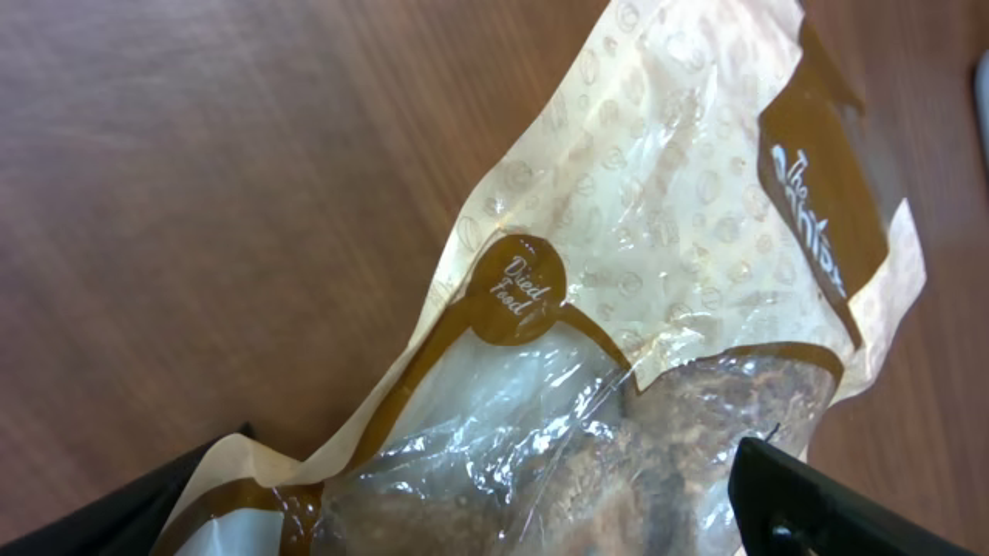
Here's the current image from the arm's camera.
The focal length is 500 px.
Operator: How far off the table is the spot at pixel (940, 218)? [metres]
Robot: Its height is 0.000 m.
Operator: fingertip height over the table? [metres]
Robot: The tips are 0.022 m up.
